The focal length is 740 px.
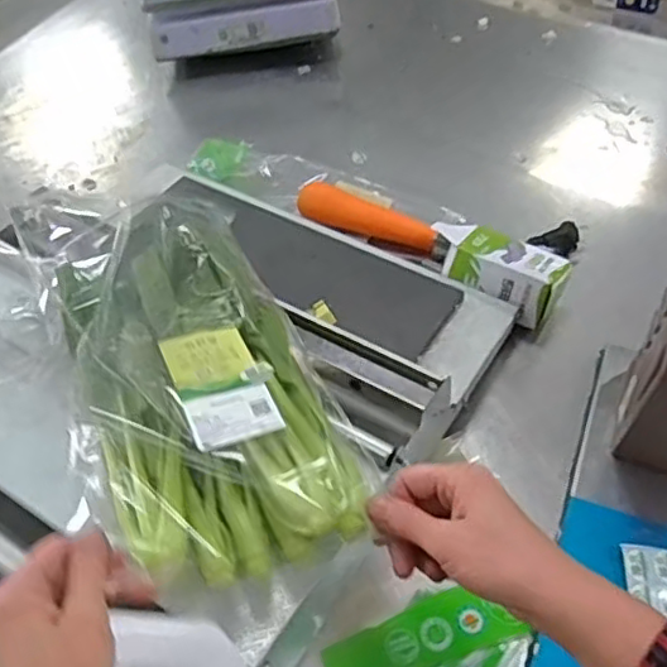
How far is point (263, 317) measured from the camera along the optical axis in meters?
0.58

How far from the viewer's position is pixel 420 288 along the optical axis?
2.424 ft

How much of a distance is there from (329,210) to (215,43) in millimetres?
358

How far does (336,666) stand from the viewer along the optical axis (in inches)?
21.88

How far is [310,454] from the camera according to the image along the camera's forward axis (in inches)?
19.16

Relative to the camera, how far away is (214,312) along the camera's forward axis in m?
0.57

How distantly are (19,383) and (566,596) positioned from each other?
440 millimetres

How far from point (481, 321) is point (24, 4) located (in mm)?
965

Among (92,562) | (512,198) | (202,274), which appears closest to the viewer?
(92,562)

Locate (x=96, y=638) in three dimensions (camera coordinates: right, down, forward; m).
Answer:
(-0.120, 0.154, 0.368)

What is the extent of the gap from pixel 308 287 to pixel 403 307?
9.5 centimetres

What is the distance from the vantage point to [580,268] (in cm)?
79.8

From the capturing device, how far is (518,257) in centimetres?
74.7

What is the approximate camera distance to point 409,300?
0.73 metres

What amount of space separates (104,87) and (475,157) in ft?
1.72

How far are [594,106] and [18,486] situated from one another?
2.656 ft

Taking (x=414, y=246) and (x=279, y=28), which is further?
(x=279, y=28)

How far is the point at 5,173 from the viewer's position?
36.95 inches

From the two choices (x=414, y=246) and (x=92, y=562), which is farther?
(x=414, y=246)

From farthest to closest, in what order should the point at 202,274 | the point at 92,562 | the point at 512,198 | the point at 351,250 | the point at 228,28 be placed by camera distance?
the point at 228,28
the point at 512,198
the point at 351,250
the point at 202,274
the point at 92,562

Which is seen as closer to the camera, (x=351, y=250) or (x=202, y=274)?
(x=202, y=274)

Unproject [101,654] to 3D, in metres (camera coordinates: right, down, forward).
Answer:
(-0.117, 0.162, 0.368)

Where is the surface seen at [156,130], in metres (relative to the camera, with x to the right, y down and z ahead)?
(-0.238, -0.272, 0.989)
